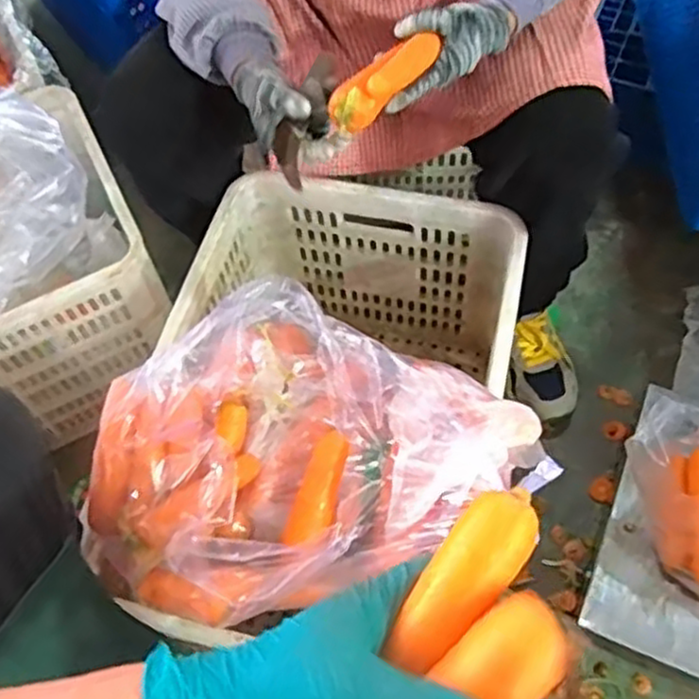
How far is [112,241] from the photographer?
99.8cm

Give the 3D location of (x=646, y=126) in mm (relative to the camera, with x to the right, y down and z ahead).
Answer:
(428, -322, 1076)

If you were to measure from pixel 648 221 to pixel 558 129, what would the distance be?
487 mm

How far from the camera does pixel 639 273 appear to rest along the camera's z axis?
1097 millimetres

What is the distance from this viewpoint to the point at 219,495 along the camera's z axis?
24.61 inches

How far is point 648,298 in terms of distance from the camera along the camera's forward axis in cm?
108.1

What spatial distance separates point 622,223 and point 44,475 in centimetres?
90.0

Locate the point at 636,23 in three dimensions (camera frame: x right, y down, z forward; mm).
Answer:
(414, -471, 1079)

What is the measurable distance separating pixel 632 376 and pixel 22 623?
82.0cm

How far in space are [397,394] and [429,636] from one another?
1.027 ft

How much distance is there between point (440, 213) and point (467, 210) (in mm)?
31

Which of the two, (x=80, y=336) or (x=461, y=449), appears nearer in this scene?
(x=461, y=449)

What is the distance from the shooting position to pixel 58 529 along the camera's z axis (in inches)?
21.67

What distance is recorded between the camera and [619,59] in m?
1.067

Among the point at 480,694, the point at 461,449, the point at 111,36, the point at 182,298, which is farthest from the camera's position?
the point at 111,36

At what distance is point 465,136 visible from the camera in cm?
80.8

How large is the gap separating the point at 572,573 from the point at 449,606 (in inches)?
25.24

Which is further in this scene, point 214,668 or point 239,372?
point 239,372

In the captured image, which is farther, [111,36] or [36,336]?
[111,36]

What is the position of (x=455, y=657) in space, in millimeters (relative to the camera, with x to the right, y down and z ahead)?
(47, 136, 329)

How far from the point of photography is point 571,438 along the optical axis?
998 mm

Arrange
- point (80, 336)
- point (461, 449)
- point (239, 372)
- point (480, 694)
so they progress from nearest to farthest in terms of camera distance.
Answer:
point (480, 694), point (461, 449), point (239, 372), point (80, 336)

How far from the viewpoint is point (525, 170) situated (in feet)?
2.421
